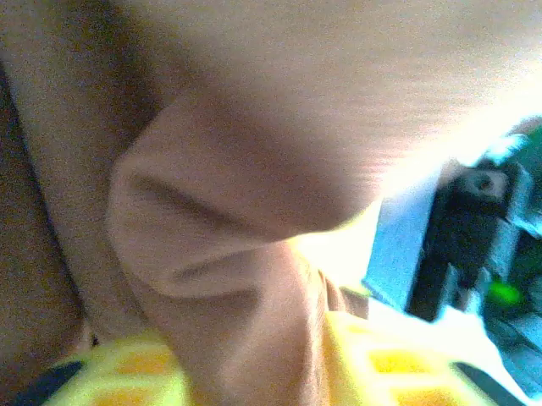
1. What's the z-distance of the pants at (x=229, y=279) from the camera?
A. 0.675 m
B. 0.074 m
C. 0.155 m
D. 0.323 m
B. 0.074 m
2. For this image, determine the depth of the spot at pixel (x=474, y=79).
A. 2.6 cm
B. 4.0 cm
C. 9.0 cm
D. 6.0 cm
D. 6.0 cm
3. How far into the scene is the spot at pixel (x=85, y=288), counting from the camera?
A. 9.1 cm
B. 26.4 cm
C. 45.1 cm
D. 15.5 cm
A. 9.1 cm
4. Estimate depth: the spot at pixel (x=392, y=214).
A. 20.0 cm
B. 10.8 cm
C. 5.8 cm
B. 10.8 cm
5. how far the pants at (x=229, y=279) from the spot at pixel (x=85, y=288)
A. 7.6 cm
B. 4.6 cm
B. 4.6 cm
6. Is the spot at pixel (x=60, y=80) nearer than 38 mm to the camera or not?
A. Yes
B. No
B. No
